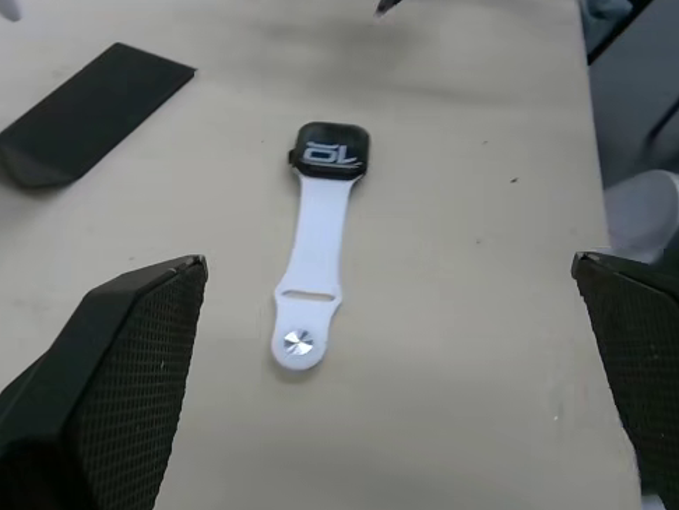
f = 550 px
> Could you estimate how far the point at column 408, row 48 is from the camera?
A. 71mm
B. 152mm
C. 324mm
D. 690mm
C. 324mm
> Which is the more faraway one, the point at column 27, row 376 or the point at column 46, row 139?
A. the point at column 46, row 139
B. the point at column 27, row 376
A. the point at column 46, row 139
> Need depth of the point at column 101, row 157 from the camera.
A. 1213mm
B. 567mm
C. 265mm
C. 265mm
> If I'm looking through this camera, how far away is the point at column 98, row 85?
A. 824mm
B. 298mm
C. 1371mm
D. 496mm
B. 298mm
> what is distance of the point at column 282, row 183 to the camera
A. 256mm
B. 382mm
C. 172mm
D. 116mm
A. 256mm
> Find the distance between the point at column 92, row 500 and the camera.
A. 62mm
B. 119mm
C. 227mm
A. 62mm
